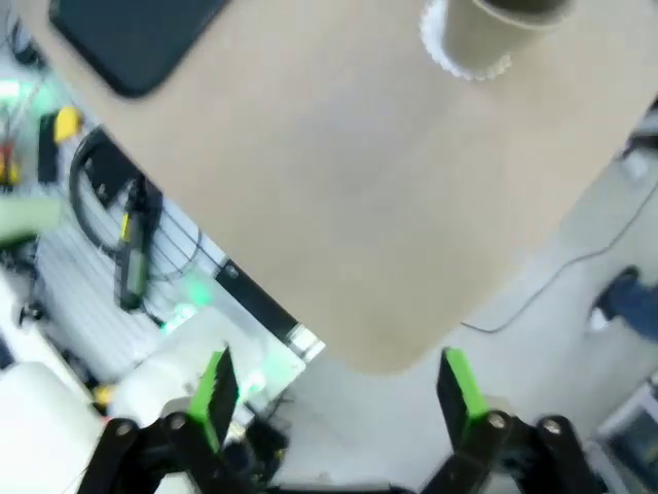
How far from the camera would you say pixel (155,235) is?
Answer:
Approximately 58.0 cm
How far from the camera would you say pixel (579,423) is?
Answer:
Approximately 129.0 cm
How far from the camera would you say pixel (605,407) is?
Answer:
Approximately 125.3 cm
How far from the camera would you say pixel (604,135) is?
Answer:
Approximately 30.1 cm
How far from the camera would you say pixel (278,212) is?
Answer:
Approximately 38.3 cm
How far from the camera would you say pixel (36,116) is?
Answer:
Approximately 57.6 cm
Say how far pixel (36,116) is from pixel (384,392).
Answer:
Approximately 147.1 cm
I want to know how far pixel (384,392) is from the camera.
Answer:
Approximately 143.2 cm
